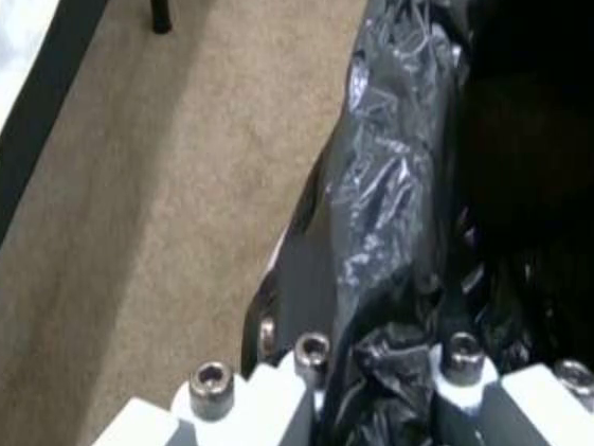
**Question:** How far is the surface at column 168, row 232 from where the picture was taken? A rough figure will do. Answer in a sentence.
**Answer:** From the look of it, the surface at column 168, row 232 is 59 centimeters from the camera.

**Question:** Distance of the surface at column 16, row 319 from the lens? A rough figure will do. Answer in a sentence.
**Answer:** The distance between the camera and the surface at column 16, row 319 comes out to 53 centimeters.

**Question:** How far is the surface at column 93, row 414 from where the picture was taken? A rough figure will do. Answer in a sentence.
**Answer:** From the lens, the surface at column 93, row 414 is about 51 centimeters away.

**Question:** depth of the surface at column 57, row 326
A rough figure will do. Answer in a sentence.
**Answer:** Looking through the camera, the surface at column 57, row 326 is about 54 centimeters away.

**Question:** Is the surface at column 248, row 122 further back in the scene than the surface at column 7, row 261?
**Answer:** Yep

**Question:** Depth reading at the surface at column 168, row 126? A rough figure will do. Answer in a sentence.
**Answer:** From the lens, the surface at column 168, row 126 is about 65 centimeters away.

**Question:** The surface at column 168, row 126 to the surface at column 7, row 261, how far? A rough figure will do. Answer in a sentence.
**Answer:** The distance from the surface at column 168, row 126 to the surface at column 7, row 261 is 21 centimeters.

